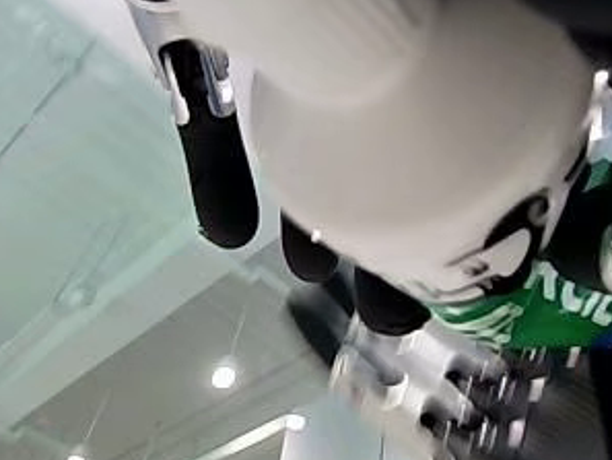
camera depth of the surface at (x=421, y=163): 8.2 centimeters
camera depth of the surface at (x=365, y=190): 8.6 centimeters
camera depth of the surface at (x=235, y=143): 16.4 centimeters
camera depth of the surface at (x=456, y=126): 7.8 centimeters
camera depth of the surface at (x=524, y=440): 18.7 centimeters
camera depth of the surface at (x=540, y=137): 7.9 centimeters
